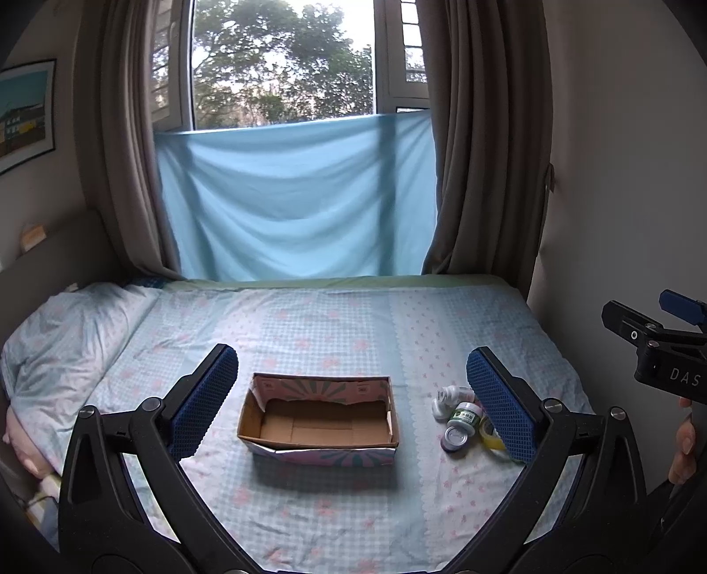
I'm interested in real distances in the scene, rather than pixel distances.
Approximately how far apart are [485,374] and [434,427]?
0.56 m

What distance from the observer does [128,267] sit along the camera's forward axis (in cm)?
100.1

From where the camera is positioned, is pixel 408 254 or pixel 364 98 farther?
pixel 408 254

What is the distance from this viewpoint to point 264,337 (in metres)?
0.80

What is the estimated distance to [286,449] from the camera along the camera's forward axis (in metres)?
0.42

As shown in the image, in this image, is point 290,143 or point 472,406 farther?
point 290,143

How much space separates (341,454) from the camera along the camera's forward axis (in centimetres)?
42.9

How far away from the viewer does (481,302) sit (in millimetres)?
895

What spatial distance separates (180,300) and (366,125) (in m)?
1.04

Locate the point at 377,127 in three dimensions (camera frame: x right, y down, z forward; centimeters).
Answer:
(9.7, -57.6, 98.7)

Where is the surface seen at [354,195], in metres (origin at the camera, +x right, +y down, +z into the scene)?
(0.005, -0.319, 1.127)

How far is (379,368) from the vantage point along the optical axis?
69.6 cm

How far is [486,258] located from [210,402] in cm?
115.7

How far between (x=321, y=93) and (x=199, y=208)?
771mm

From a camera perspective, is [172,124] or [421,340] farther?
[172,124]

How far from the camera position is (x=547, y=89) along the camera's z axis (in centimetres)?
64.2

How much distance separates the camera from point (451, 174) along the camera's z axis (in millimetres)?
862

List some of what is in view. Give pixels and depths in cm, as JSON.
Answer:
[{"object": "open cardboard box", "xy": [319, 417], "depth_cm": 56.9}]
